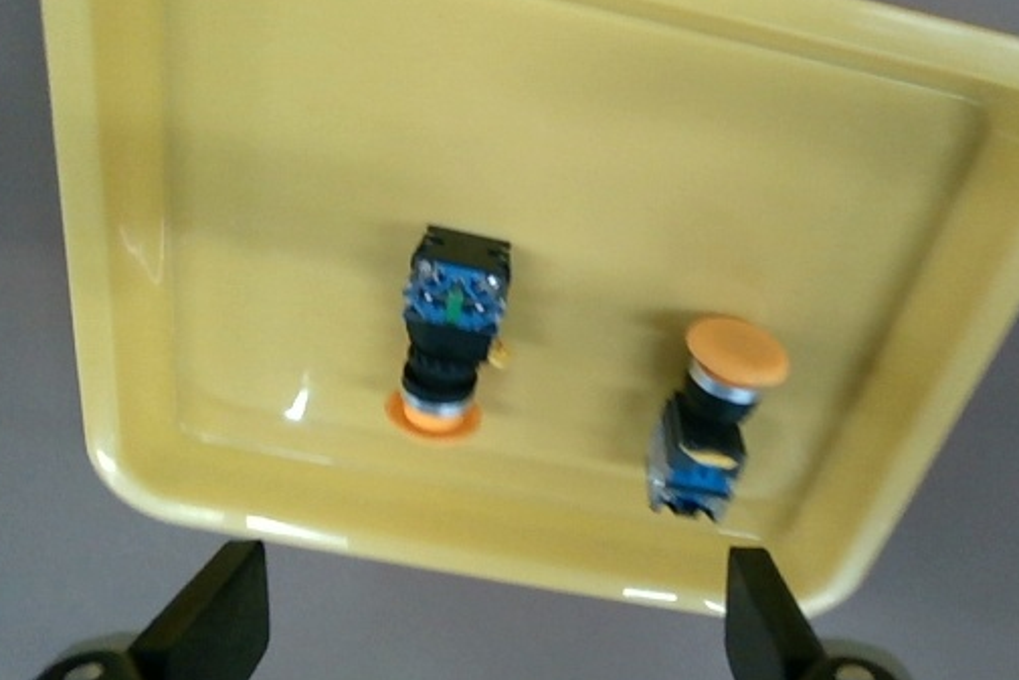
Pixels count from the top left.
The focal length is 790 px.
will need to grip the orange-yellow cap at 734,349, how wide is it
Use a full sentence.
The estimated width of the orange-yellow cap at 734,349 is 4.0 cm.

